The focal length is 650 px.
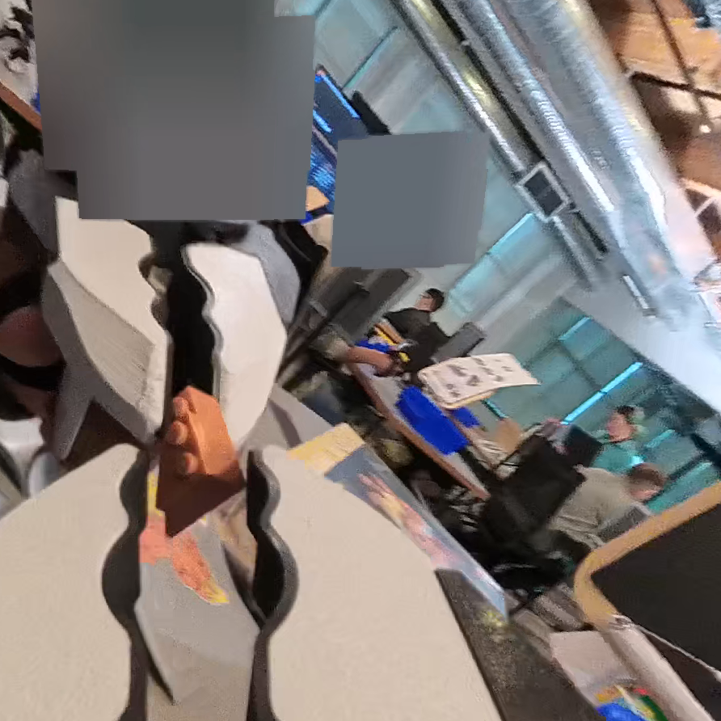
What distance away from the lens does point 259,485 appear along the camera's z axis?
117mm

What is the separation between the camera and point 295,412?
983 millimetres

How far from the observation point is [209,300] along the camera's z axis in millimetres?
182

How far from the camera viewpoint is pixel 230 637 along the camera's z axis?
386mm

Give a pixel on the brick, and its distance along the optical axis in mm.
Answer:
(197, 459), 131 mm

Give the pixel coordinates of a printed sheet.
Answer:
(390, 493)

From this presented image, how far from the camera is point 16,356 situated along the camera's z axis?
0.745 ft
